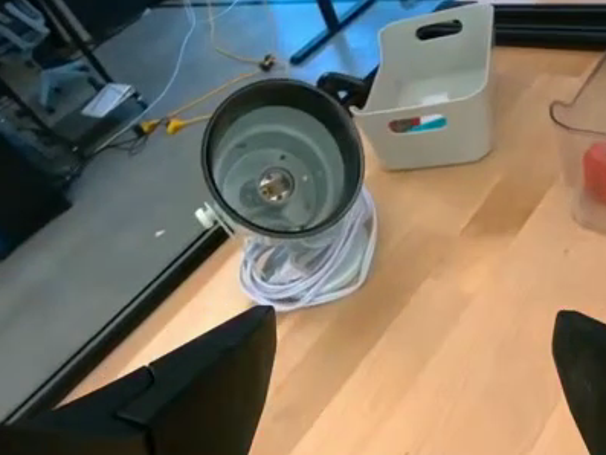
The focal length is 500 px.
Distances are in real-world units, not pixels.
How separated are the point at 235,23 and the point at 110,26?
4.903 ft

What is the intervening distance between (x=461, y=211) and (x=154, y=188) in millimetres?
2312

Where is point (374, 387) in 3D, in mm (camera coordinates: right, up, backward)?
(54, -120, -365)

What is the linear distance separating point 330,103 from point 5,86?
3.25 m

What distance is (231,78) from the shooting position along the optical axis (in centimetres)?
318.2

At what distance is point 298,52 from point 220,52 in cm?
75.0

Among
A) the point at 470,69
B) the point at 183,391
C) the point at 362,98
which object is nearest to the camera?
the point at 183,391

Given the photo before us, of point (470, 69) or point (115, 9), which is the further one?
point (115, 9)

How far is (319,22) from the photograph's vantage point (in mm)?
3296

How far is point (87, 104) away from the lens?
11.362 ft

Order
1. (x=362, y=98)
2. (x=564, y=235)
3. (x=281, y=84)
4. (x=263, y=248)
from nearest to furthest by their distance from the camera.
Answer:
(x=281, y=84) → (x=564, y=235) → (x=263, y=248) → (x=362, y=98)

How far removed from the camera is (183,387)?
0.229ft

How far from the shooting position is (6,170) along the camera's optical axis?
2.62 metres

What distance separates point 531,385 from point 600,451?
0.868 ft

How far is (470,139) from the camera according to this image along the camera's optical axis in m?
0.47

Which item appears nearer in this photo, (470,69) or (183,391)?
(183,391)

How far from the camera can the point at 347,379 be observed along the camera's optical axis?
0.38m

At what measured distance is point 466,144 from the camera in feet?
1.57

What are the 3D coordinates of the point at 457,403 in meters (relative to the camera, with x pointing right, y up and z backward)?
(0.107, -0.123, -0.329)

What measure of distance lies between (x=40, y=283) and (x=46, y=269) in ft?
0.28

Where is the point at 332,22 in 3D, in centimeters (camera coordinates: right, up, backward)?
(18.9, 127.6, -310.6)

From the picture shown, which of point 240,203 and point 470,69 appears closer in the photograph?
point 240,203

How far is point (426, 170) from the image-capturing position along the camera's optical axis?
0.52 m
